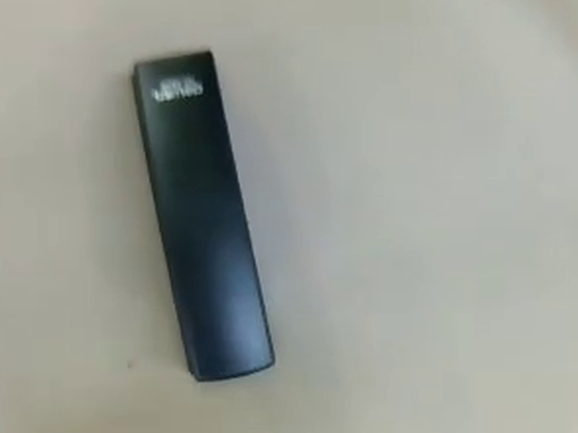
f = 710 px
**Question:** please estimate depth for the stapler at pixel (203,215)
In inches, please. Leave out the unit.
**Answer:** 9.0

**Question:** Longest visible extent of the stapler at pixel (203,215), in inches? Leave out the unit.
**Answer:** 4.3

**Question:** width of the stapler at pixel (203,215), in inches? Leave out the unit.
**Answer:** 1.1

